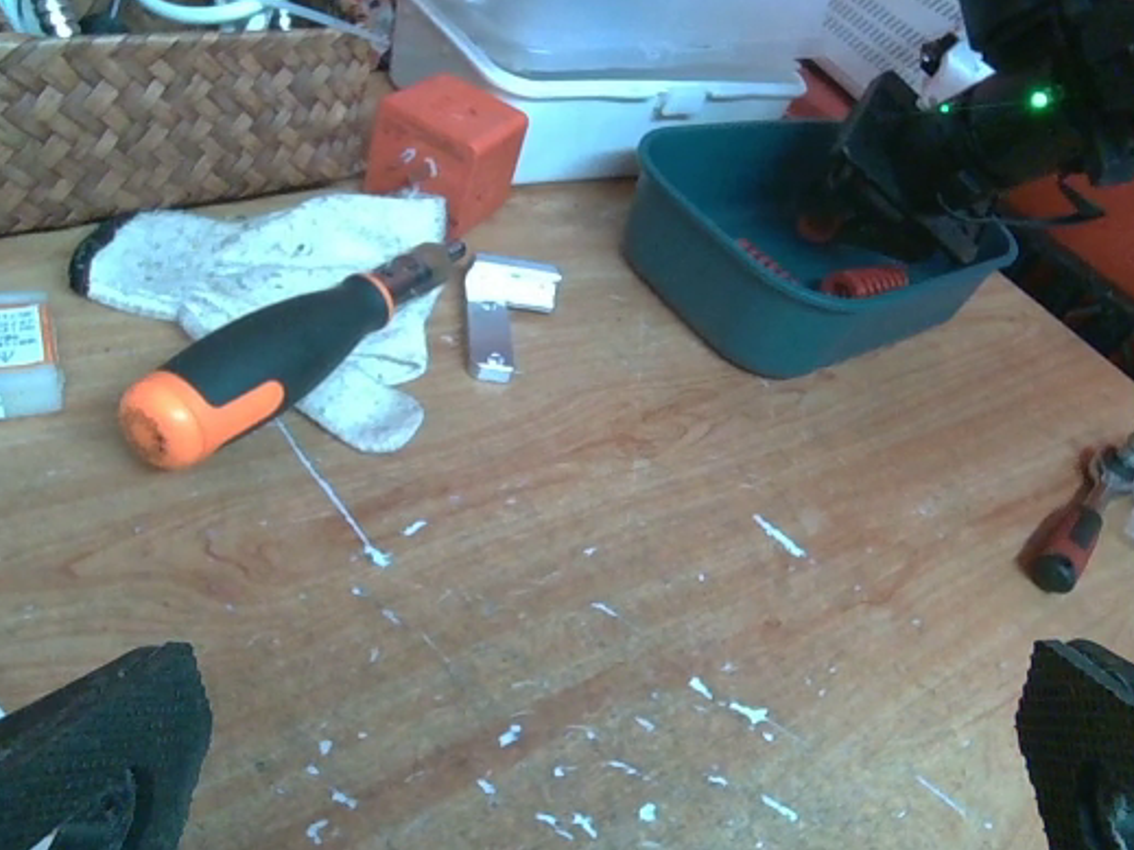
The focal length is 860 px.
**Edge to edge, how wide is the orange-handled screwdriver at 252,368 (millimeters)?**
34 millimeters, roughly.

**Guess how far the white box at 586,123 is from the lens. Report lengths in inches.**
It's about 19.9 inches away.

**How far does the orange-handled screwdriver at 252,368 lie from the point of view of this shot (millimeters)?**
It's roughly 296 millimeters from the lens.

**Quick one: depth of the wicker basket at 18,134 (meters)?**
It's roughly 0.324 meters from the lens.

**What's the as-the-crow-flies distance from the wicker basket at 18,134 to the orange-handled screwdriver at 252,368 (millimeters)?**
Estimated: 140 millimeters.

